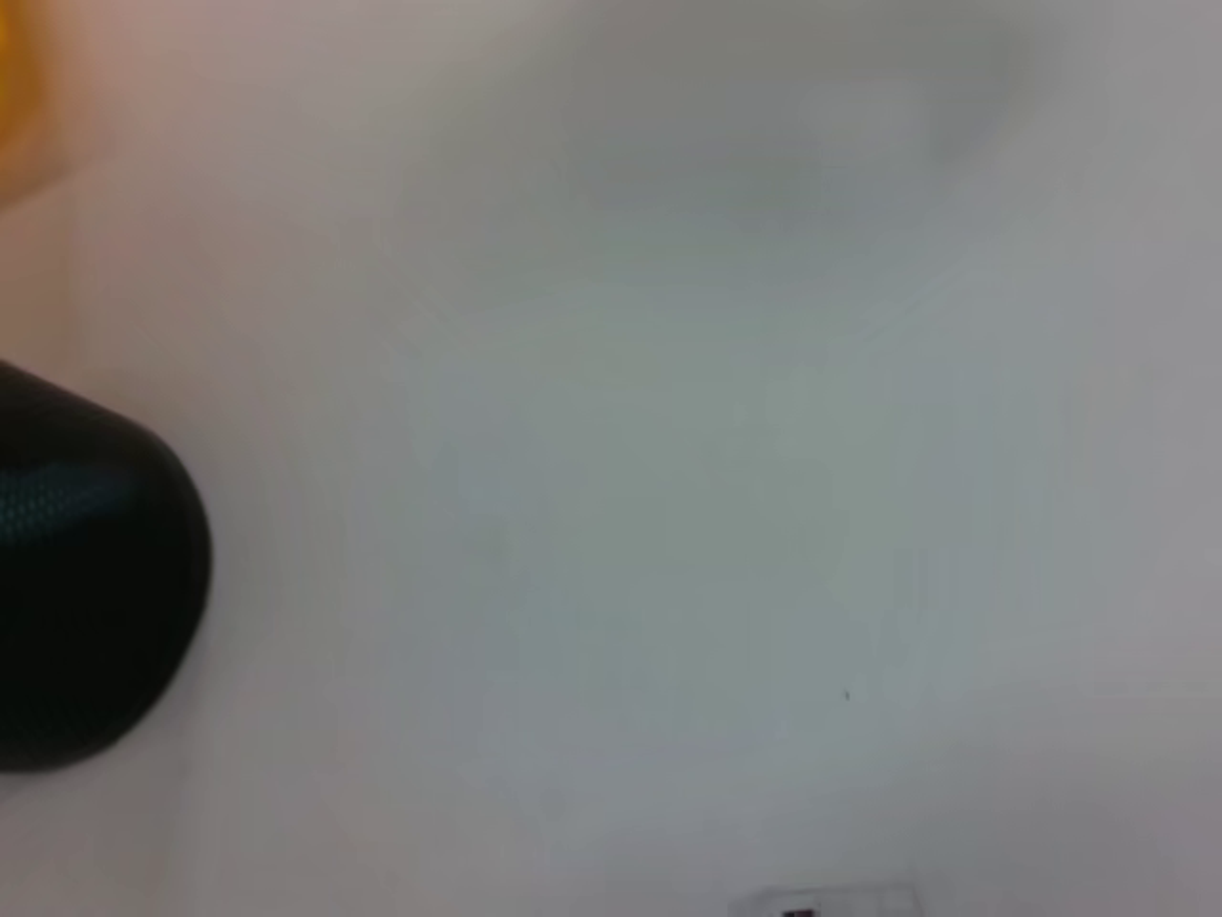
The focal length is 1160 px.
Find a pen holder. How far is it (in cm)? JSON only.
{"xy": [77, 572], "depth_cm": 20.3}
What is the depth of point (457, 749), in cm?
21.9
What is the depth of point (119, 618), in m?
0.216
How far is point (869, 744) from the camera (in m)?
0.201
